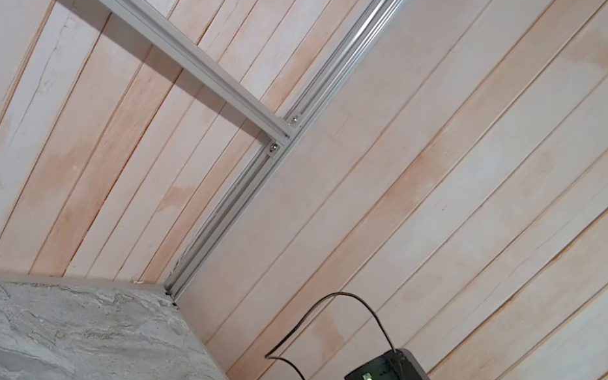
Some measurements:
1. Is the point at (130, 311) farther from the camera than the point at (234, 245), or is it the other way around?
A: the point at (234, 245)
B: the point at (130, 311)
A
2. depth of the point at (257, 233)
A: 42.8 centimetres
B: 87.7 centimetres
B
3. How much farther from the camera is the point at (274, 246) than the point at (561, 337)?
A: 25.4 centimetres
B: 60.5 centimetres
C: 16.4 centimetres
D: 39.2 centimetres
C
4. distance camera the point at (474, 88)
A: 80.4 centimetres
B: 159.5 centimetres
A
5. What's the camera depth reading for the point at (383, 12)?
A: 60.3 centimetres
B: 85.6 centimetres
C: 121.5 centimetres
B
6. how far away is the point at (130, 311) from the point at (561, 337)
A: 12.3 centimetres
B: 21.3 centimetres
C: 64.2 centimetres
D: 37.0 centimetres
C
